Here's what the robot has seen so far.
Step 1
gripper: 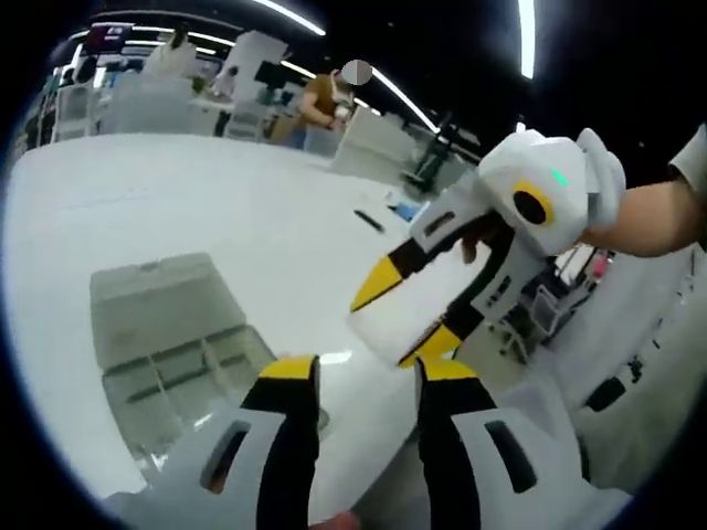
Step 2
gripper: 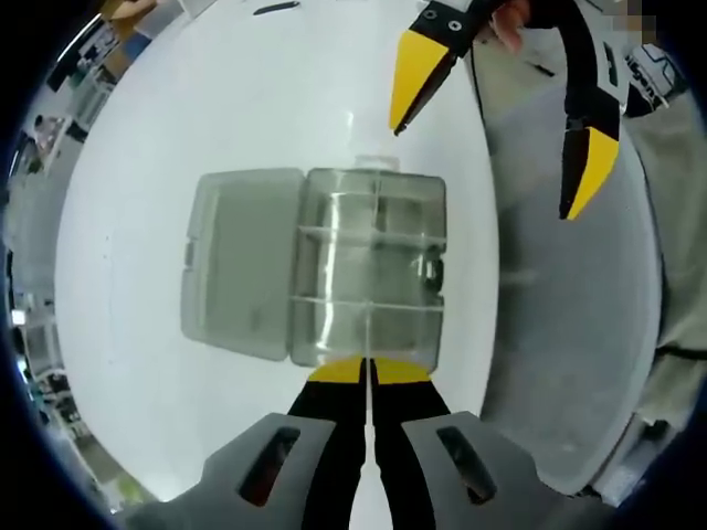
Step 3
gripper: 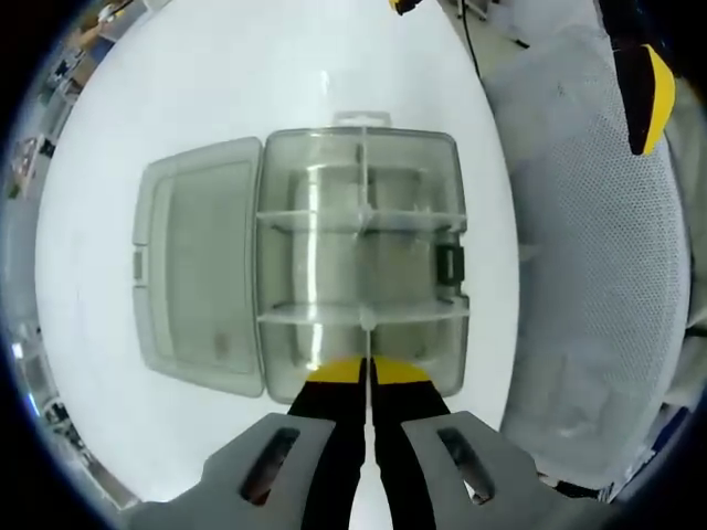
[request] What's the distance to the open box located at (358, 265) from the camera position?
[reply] about 6.5 inches
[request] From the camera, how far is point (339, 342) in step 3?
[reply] about 6.3 inches
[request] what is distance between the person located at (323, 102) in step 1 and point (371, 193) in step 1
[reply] about 27.7 inches
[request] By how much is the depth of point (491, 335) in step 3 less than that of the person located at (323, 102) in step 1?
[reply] 40.0 inches
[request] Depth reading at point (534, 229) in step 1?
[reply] about 4.3 inches
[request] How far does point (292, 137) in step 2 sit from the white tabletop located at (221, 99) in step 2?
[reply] about 6.7 inches
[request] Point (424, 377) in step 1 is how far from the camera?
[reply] about 3.4 inches
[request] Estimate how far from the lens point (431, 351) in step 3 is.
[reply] about 6.5 inches
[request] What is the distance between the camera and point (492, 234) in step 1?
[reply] about 6.6 inches
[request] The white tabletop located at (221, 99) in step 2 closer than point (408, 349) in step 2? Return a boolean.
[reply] false
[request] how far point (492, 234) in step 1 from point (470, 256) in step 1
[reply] about 1.5 inches
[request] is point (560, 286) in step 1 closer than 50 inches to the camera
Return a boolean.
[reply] false
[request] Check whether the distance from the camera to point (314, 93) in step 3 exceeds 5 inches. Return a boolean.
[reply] true
